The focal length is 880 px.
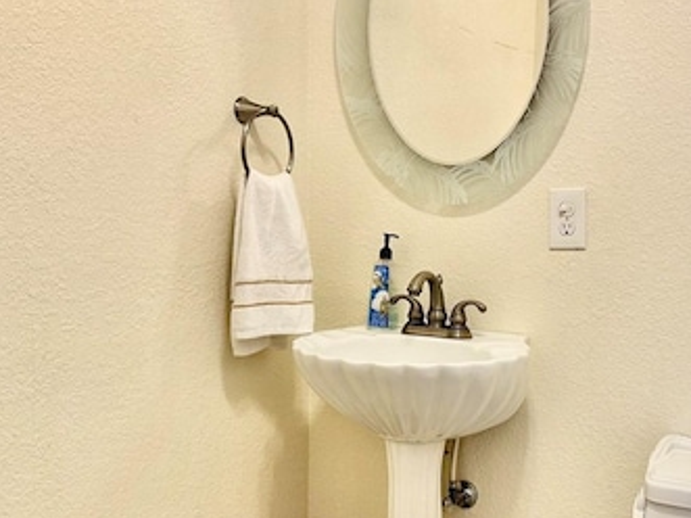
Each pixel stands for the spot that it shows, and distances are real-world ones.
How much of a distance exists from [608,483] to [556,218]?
57cm

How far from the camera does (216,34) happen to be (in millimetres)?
1854

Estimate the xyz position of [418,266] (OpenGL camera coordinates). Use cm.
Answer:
(17, -2, -201)

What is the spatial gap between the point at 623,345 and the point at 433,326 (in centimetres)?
41

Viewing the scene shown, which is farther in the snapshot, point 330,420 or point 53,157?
point 330,420

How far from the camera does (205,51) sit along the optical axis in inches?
72.0

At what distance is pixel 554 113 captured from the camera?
1827mm

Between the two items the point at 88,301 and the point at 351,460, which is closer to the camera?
the point at 88,301

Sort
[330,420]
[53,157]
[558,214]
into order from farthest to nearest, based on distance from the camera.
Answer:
[330,420]
[558,214]
[53,157]

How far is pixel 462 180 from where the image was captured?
1.94m

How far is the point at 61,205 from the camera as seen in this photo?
1.55 m

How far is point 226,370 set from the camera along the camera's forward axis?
1.92 m

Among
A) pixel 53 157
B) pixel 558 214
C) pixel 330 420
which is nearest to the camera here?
pixel 53 157

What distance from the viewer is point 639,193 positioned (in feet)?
5.67

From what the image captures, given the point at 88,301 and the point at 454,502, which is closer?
the point at 88,301

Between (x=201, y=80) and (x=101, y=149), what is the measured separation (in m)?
0.30

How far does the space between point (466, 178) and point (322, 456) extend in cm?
77

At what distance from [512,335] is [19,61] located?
1.06 m

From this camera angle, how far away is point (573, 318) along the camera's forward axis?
1814 millimetres

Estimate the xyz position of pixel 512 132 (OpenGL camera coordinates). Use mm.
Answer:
(361, 271, -1878)

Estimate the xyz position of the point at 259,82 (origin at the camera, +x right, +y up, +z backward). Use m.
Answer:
(-0.18, 0.38, -1.98)

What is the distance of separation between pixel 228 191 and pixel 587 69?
79cm

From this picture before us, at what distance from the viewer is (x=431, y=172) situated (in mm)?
1983
